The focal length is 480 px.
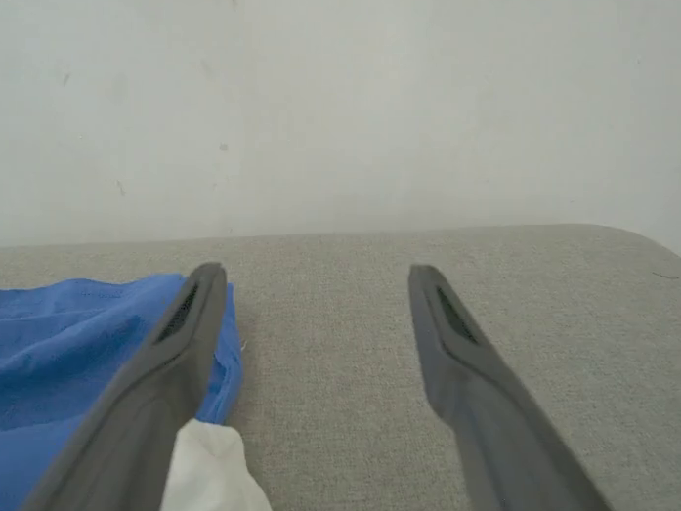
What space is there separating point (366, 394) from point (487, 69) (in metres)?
0.379

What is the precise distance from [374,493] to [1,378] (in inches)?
8.01

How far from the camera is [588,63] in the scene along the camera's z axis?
510 millimetres

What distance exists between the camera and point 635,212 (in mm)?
630

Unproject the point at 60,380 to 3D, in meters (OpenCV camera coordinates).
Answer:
(-0.156, 0.070, 0.264)

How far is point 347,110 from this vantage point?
0.512m

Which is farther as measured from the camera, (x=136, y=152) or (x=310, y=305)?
(x=136, y=152)

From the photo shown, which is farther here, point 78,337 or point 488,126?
point 488,126

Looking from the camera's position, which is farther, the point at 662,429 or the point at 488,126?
the point at 488,126

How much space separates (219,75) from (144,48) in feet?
0.252

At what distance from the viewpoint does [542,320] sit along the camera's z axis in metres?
0.347

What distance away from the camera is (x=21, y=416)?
0.247 m

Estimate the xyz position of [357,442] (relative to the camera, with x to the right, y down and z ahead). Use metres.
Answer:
(0.007, 0.095, 0.255)

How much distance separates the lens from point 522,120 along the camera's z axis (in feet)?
1.772

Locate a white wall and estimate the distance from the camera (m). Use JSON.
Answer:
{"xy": [321, 42], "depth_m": 0.467}

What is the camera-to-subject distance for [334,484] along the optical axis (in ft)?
0.774

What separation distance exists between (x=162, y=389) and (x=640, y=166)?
66.0 centimetres

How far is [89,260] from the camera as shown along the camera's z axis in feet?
1.315
